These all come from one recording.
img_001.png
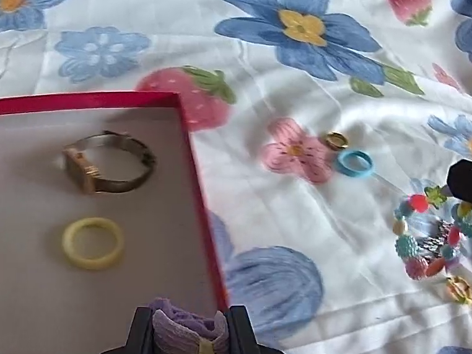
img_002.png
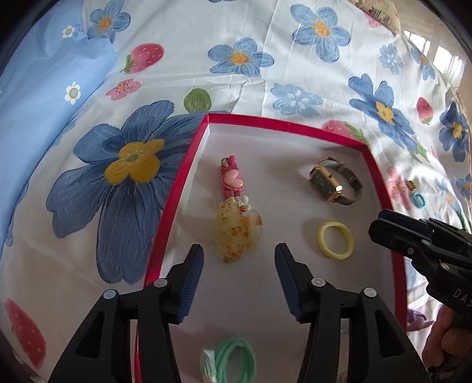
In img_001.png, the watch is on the left.
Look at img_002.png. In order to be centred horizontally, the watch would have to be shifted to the left.
